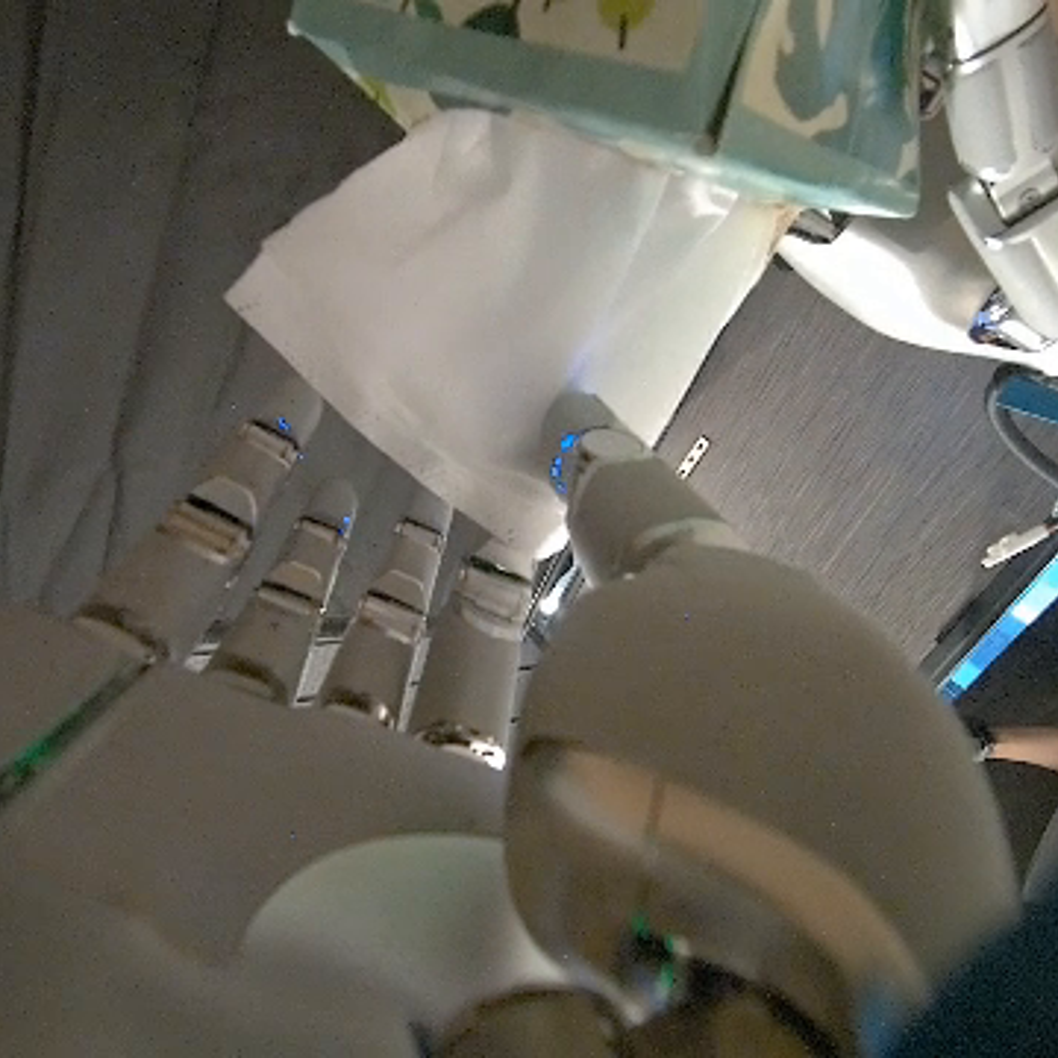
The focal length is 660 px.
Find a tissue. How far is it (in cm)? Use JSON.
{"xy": [468, 310], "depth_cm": 12.2}
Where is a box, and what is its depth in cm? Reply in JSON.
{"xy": [586, 72], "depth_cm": 9.2}
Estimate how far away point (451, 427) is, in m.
0.127
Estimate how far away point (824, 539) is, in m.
1.761
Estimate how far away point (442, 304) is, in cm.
12.1
